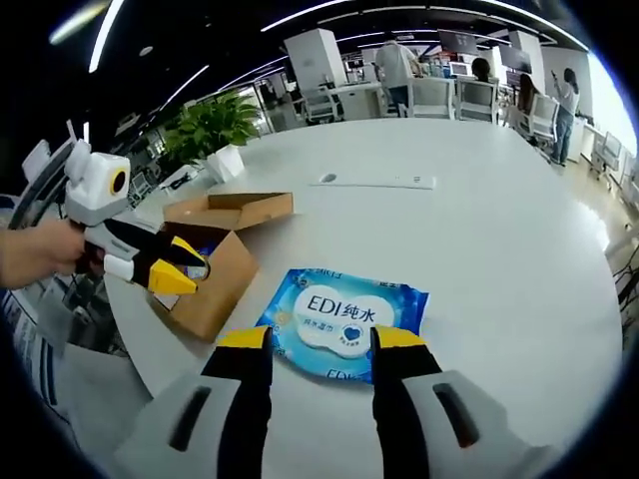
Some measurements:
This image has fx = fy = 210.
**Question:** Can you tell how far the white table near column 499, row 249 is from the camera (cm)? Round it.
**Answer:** ~23 cm

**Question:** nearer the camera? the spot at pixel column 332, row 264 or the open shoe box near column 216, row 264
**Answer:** the open shoe box near column 216, row 264

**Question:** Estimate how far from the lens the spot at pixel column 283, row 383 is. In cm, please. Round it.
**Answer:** ~20 cm

